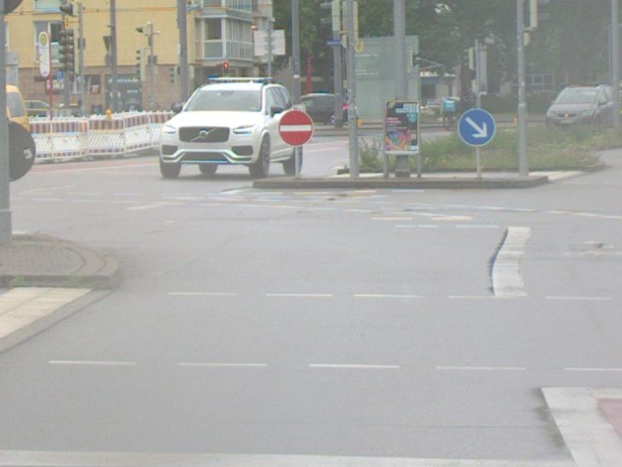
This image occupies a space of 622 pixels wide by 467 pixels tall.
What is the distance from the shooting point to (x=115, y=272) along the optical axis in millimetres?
22592

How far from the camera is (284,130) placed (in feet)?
176

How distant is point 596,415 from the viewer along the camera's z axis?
46.7 feet

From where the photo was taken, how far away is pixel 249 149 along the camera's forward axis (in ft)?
176

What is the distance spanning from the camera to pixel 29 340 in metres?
17.7

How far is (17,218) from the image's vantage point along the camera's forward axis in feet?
89.7

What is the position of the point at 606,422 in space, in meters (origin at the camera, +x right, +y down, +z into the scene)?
(1.36, 0.87, 13.66)

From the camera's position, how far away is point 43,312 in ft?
65.9

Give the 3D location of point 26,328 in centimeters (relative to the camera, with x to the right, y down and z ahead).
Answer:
(-182, 61, 1873)

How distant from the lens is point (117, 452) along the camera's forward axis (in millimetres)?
12515

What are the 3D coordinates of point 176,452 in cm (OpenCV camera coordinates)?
(-58, 93, 1257)

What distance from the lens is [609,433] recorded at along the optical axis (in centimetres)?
1328
